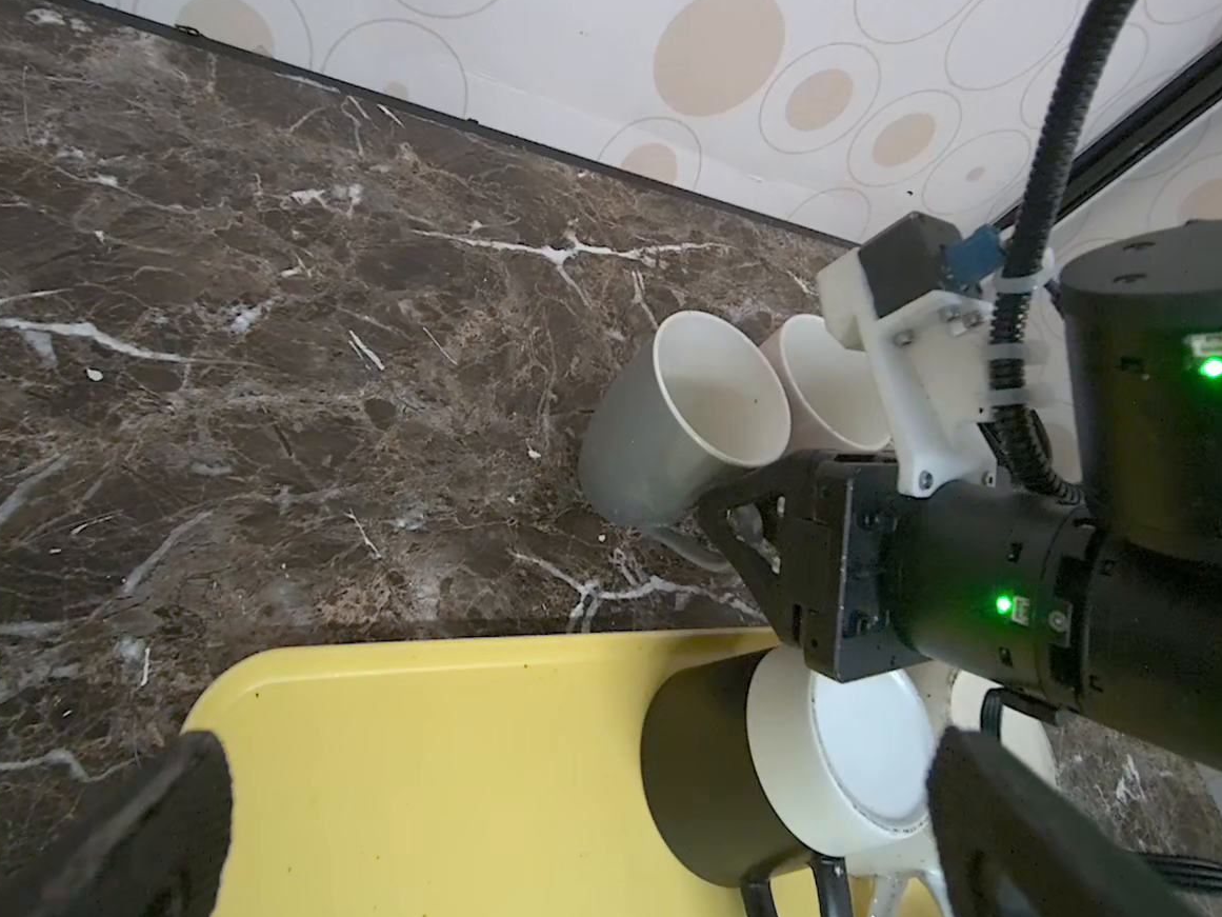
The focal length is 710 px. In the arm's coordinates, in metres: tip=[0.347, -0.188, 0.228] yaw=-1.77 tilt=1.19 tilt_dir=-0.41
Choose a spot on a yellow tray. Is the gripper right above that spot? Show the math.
Yellow tray: at (447, 862)
Spot straight below the gripper: (278, 908)
Error right in the image: about 0.059 m
Error up in the image: about 0.015 m
Image right, in the arm's axes = (cos(yaw), sin(yaw)) = (cos(-1.77), sin(-1.77)) = (-0.198, -0.980)
Image up, in the arm's axes = (-sin(yaw), cos(yaw)) = (0.980, -0.198)
Move = error right * image right + error up * image up = 0.059 * (-0.198, -0.980) + 0.015 * (0.980, -0.198) = (0.003, -0.061) m
Goal = tip + move = (0.347, -0.188) + (0.003, -0.061) = (0.350, -0.249) m
Distance to move = sqrt(0.003^2 + (-0.061)^2) = 0.061 m
Lined up (within 0.02 m)? 0.061 >= 0.02, so no
